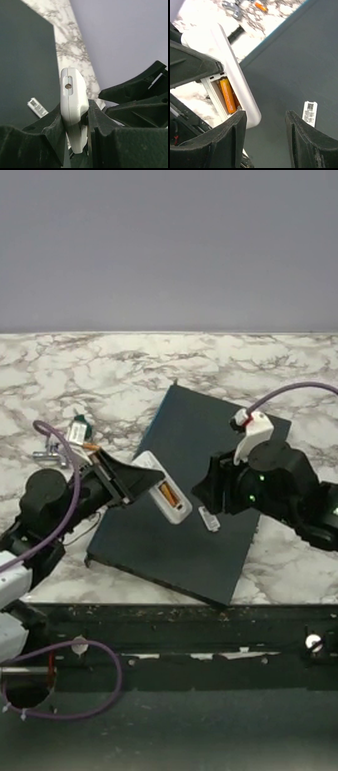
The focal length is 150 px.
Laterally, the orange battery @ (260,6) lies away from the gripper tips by 2.3 centimeters to the left.
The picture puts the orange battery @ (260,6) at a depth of 41.4 centimeters.
